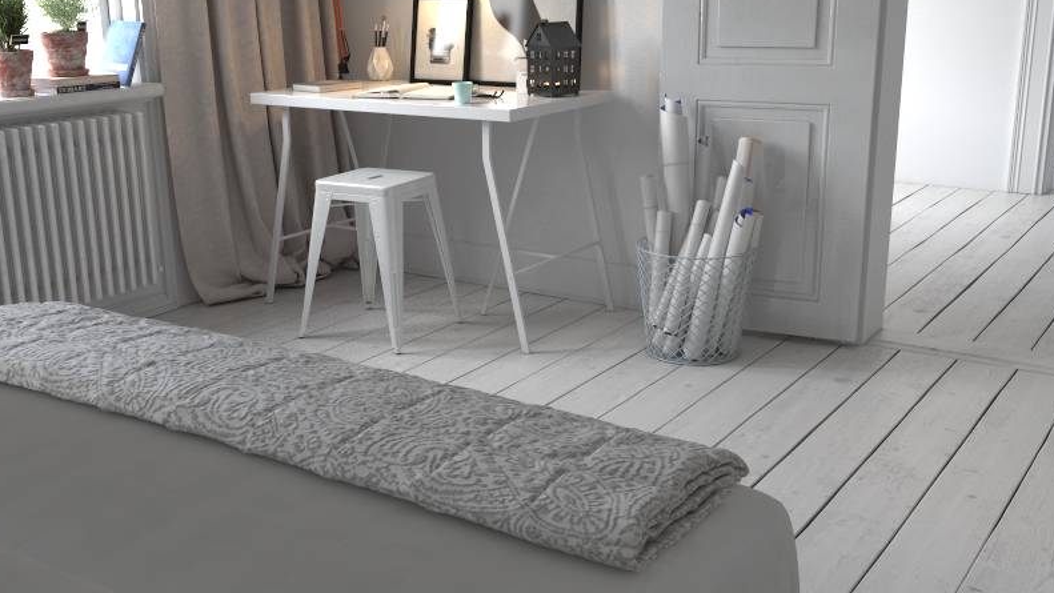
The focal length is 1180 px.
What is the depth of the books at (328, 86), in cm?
423.8
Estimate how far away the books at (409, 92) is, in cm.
399.6
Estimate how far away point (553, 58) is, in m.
3.84
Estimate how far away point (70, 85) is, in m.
3.87
